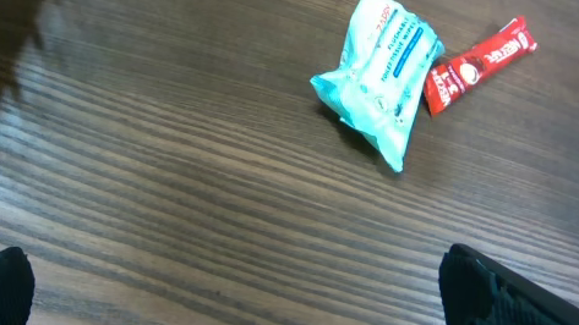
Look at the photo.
[request] Is the fingertip distance to the red-and-white packet @ (455, 76) shorter than 6.9in? Return a boolean.
[reply] False
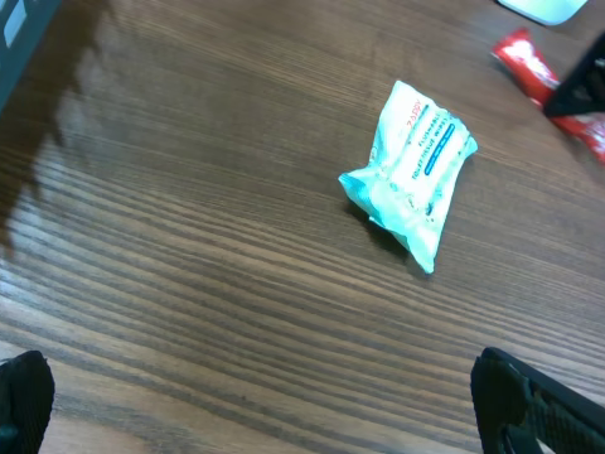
[request] Is the fingertip distance to the colourful snack bag @ (402, 188) shorter than 10in? Return a boolean.
[reply] True
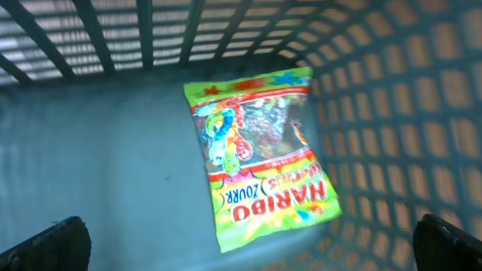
[request] Is the fingertip distance to the basket @ (84, 27) shorter than 13in? Return a boolean.
[reply] True
